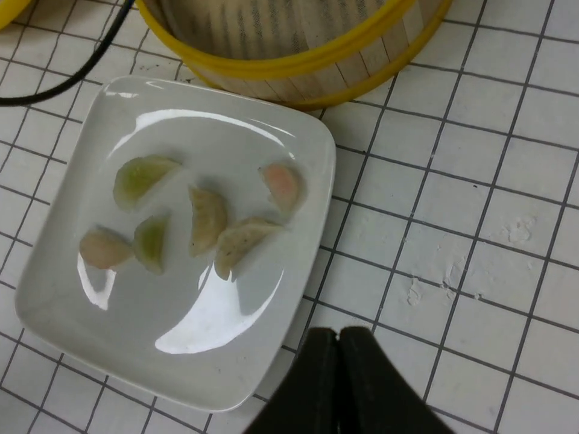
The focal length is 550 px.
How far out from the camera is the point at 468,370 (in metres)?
0.35

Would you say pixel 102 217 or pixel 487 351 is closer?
pixel 487 351

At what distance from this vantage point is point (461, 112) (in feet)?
1.31

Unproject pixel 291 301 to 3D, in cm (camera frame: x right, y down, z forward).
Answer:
(0.1, 6.0, 39.1)

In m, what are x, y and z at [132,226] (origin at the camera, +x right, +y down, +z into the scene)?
(-0.130, 0.008, 0.464)

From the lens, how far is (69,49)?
54.6 cm

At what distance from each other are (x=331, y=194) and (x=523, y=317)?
154 mm

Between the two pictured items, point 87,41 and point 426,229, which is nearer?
point 426,229

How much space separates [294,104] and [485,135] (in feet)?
0.48

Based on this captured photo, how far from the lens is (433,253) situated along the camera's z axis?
381 millimetres

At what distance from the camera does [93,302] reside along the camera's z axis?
0.46 metres

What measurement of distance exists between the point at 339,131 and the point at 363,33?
8.4 centimetres

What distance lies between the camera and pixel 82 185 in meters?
0.49

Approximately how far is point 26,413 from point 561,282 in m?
0.43

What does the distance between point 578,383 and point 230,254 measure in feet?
0.83

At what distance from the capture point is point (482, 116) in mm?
393

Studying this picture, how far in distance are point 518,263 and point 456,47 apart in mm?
170

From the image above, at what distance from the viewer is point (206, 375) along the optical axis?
1.347ft

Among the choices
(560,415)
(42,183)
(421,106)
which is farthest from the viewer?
(42,183)

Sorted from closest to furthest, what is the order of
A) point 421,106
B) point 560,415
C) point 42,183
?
point 560,415 → point 421,106 → point 42,183

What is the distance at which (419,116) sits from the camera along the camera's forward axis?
0.41 meters

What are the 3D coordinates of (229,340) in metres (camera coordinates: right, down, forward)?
(-0.045, 0.093, 0.412)

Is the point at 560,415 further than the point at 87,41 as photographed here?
No
